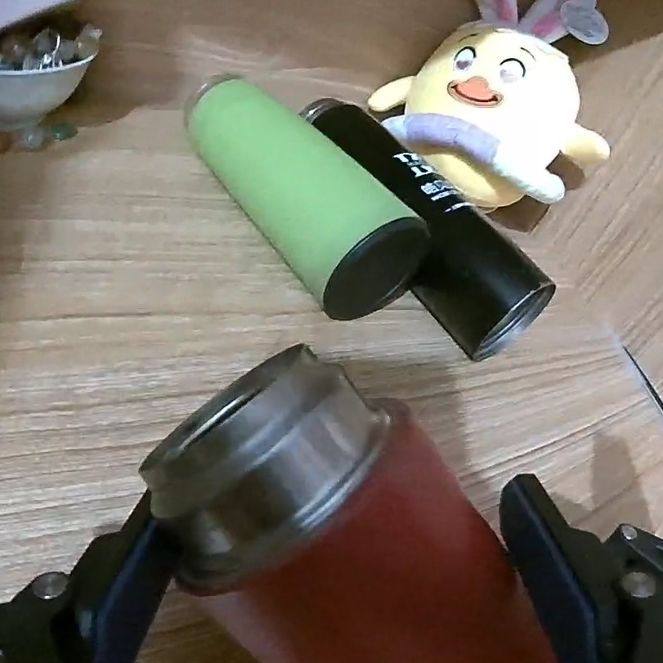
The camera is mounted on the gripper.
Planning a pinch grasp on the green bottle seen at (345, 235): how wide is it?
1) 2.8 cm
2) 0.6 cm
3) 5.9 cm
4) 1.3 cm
3
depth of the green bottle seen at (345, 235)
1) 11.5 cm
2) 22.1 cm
2
